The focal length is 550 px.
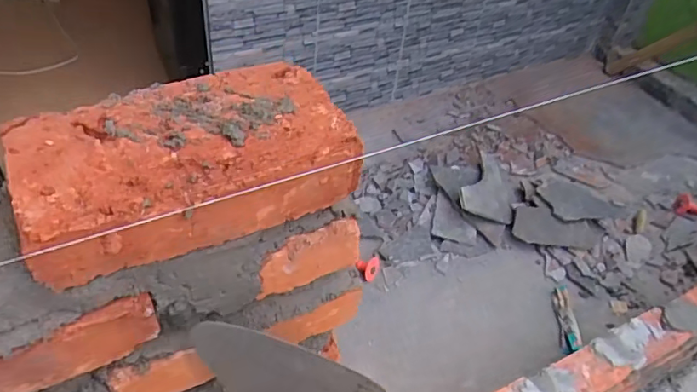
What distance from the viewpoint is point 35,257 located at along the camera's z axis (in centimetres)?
27.0

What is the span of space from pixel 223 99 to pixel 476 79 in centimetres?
231.9

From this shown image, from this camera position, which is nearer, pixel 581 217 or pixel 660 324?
pixel 660 324

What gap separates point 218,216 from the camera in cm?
31.0

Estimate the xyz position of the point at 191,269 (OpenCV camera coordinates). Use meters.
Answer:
(-0.094, 0.044, 0.329)

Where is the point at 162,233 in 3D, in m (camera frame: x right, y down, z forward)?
(-0.100, 0.020, 0.295)

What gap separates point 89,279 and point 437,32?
2.174 metres

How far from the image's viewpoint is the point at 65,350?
31.4 centimetres

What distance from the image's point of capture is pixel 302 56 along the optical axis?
2.029m

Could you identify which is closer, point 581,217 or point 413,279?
point 413,279

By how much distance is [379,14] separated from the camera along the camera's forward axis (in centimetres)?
208.3

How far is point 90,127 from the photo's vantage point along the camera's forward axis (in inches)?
12.54

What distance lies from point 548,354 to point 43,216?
1.594 m

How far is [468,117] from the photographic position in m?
2.403

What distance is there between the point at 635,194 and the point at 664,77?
0.680 metres

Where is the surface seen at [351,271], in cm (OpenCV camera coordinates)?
(0.2, 5.9, 43.0)

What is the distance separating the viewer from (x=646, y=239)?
1973 millimetres

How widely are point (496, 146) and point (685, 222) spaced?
729 millimetres

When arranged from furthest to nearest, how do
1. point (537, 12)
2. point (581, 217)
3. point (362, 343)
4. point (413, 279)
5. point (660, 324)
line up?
point (537, 12), point (581, 217), point (413, 279), point (362, 343), point (660, 324)

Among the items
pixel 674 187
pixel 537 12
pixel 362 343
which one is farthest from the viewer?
pixel 537 12

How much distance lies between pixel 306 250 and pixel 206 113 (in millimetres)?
109

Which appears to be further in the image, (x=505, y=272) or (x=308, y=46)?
(x=308, y=46)

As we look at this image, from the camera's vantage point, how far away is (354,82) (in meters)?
2.241
